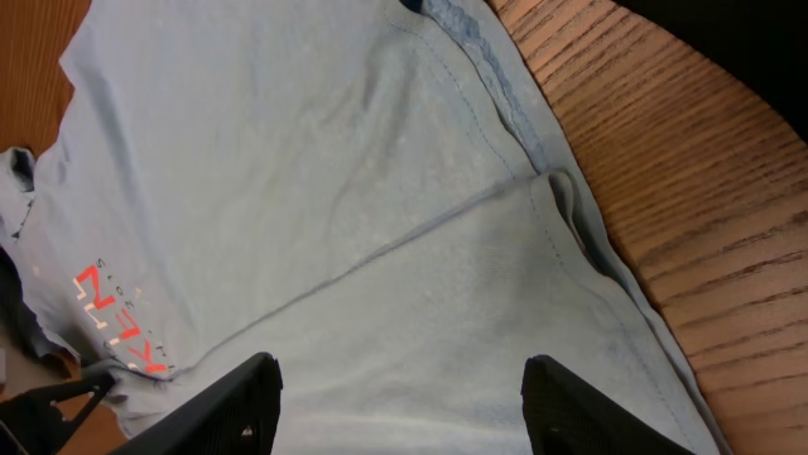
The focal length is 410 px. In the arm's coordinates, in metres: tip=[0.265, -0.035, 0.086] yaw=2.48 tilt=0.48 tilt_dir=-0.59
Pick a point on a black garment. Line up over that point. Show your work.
Black garment: pixel (748, 33)
Spot straight below the gripper: (507, 218)
Gap right in the picture ≈ 0.059 m
Gap up in the picture ≈ 0.070 m
Picture right, in the arm's axes = (cos(yaw), sin(yaw)) = (cos(2.48), sin(2.48)) = (-0.789, 0.614)
Picture up, in the arm's axes = (-sin(yaw), cos(yaw)) = (-0.614, -0.789)
Move = gap right × picture right + gap up × picture up = 0.059 × (-0.789, 0.614) + 0.070 × (-0.614, -0.789) = (-0.090, -0.019) m
Target = tip + move = (0.265, -0.035) + (-0.090, -0.019) = (0.175, -0.054) m
Length of the move = √((-0.090)² + (-0.019)²) = 0.092 m
Already lined up (within 0.02 m)? 0.092 ≥ 0.02, so no
